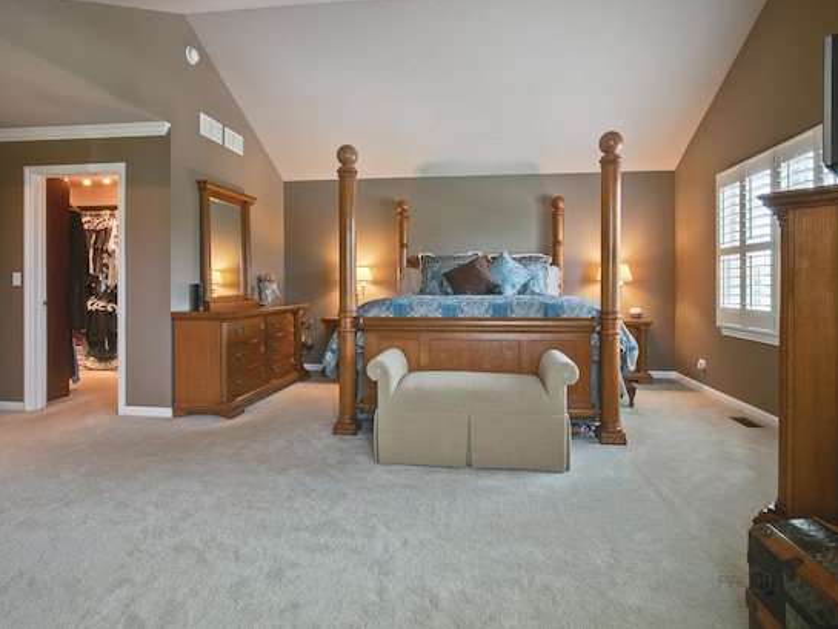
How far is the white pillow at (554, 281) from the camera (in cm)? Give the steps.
Edges: (554, 265), (554, 295)
True span: about 33.2 cm
Apparent span = 295 - 265 = 30 px
Focal length: about 460 px
Depth = focal length * true span / apparent span = 460 * 33.2 / 30 = 509.1 cm
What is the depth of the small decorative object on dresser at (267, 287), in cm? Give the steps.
Edges: (269, 272), (269, 306)
True span: about 36.3 cm
Apparent span = 306 - 272 = 34 px
Depth = focal length * true span / apparent span = 460 * 36.3 / 34 = 491.1 cm
